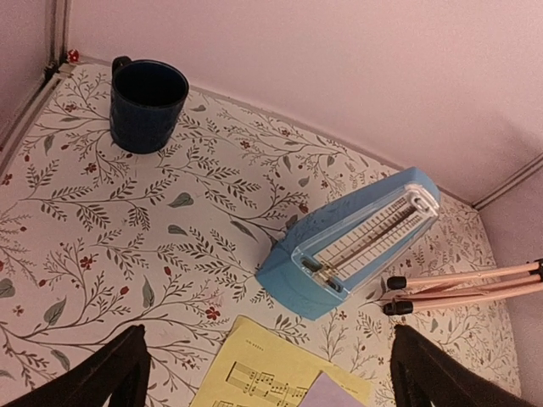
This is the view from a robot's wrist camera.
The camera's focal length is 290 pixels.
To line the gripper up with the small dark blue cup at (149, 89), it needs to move 151 mm left.
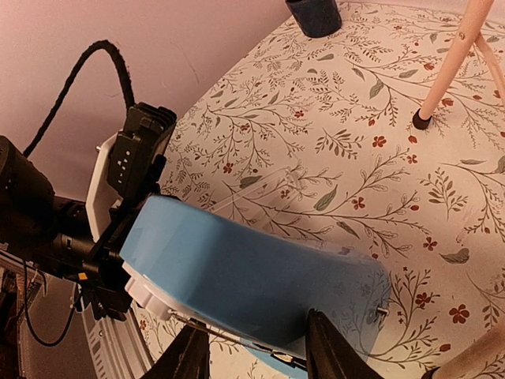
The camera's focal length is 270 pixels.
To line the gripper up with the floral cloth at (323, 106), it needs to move 97 mm right.
